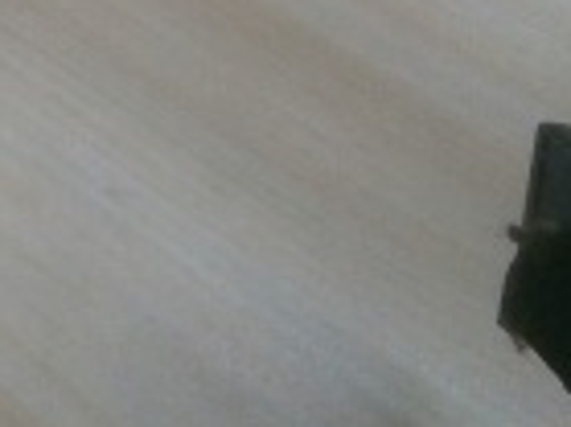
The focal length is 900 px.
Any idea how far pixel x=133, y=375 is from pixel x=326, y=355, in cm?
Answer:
Approx. 2.9 cm.
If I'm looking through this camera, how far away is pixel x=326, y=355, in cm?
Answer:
Approx. 14.1 cm.
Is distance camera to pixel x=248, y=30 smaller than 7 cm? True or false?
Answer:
False.
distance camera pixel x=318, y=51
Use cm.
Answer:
Approx. 16.6 cm.
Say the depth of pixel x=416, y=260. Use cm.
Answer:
Approx. 15.0 cm.
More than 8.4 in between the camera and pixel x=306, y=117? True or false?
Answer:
False.
